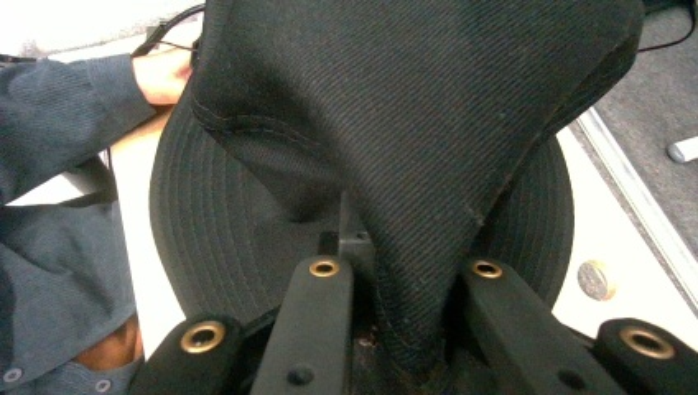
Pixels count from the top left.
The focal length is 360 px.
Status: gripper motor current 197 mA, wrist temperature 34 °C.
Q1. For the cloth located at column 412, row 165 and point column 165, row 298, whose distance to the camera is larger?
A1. point column 165, row 298

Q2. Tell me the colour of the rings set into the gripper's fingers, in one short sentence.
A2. The rings are a brassy gold colour.

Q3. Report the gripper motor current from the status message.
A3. 197 mA

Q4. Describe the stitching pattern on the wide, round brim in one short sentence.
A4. The brim has concentric rows of curved stitching.

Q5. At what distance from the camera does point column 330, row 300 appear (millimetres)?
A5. approximately 67 millimetres

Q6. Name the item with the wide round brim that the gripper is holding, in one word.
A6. Hat

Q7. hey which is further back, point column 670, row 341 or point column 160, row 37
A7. point column 160, row 37

